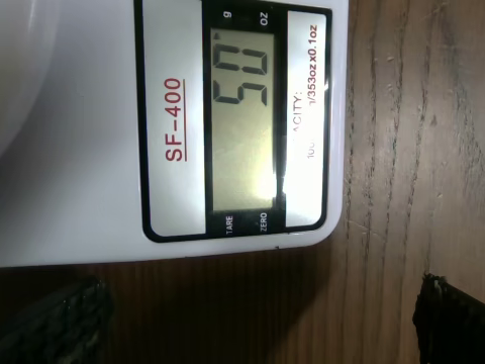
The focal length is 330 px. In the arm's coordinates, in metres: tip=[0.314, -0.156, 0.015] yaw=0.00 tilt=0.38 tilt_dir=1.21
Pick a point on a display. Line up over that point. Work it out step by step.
Display: pixel (243, 70)
Where the gripper would land: (253, 265)
Offset right in the picture ≈ -0.005 m
Offset up in the picture ≈ 0.065 m
Picture right, in the arm's axes = (cos(yaw), sin(yaw)) = (cos(0.00), sin(0.00)) = (1.000, 0.000)
Picture up, in the arm's axes = (-sin(yaw), cos(yaw)) = (0.000, 1.000)
Move = offset right × picture right + offset up × picture up = -0.005 × (1.000, 0.000) + 0.065 × (0.000, 1.000) = (-0.005, 0.065) m
Target = tip + move = (0.314, -0.156) + (-0.005, 0.065) = (0.309, -0.091) m
Length of the move = √((-0.005)² + 0.065²) = 0.065 m
Lined up before moving (within 0.02 m)? 0.065 ≥ 0.02, so no
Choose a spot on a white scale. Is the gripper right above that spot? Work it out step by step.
White scale: pixel (171, 161)
Where the gripper would land: (253, 265)
Offset right in the picture ≈ -0.025 m
Offset up in the picture ≈ 0.039 m
Picture right, in the arm's axes = (cos(yaw), sin(yaw)) = (cos(0.00), sin(0.00)) = (1.000, 0.000)
Picture up, in the arm's axes = (-sin(yaw), cos(yaw)) = (0.000, 1.000)
Move = offset right × picture right + offset up × picture up = -0.025 × (1.000, 0.000) + 0.039 × (0.000, 1.000) = (-0.025, 0.039) m
Target = tip + move = (0.314, -0.156) + (-0.025, 0.039) = (0.289, -0.117) m
Length of the move = √((-0.025)² + 0.039²) = 0.046 m
Lined up (within 0.02 m)? 0.046 ≥ 0.02, so no
